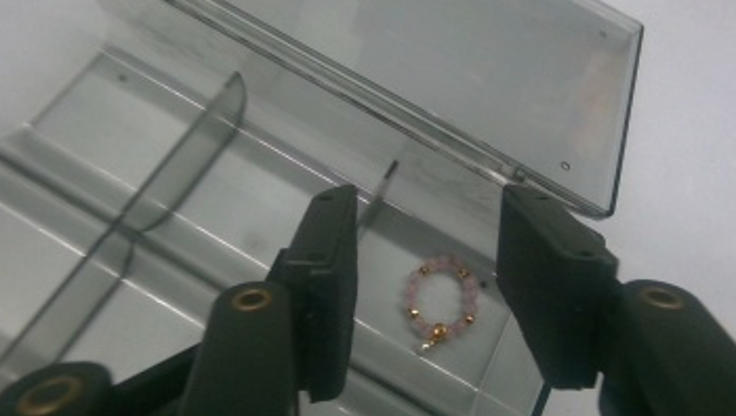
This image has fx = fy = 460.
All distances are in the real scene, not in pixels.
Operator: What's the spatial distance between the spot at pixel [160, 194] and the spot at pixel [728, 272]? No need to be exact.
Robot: 0.21 metres.
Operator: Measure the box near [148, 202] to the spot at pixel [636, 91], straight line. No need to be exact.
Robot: 0.20 metres.
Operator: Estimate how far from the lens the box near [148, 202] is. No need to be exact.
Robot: 0.14 metres.
